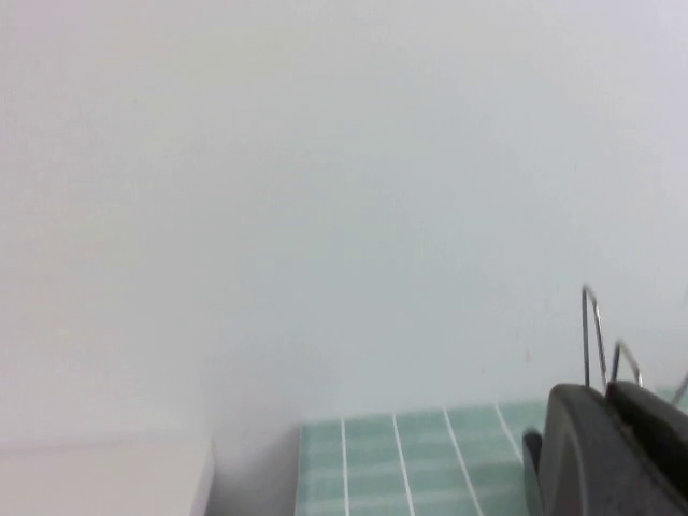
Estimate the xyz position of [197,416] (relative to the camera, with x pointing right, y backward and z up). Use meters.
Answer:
(-0.145, -0.663, -0.152)

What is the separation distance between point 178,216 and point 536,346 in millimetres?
370

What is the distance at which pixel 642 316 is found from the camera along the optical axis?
63.6 centimetres

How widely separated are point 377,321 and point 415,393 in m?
0.090

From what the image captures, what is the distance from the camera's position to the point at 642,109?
0.567 meters

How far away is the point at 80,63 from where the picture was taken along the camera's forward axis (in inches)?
21.90

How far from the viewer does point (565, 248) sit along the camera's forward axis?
0.614 m

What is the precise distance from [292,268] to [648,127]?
0.341m

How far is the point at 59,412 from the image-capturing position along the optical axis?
2.147 ft

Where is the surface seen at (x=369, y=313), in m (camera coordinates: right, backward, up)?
(0.028, -0.635, -0.045)

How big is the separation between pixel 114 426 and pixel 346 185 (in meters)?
0.339

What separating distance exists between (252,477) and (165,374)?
14.5cm

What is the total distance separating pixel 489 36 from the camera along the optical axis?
0.547 m

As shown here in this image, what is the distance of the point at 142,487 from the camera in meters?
0.596

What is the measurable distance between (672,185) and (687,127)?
0.052 meters

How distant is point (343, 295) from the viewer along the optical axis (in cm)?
62.7

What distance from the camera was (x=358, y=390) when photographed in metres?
0.661

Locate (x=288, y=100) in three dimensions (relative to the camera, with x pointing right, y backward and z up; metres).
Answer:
(-0.045, -0.568, 0.146)
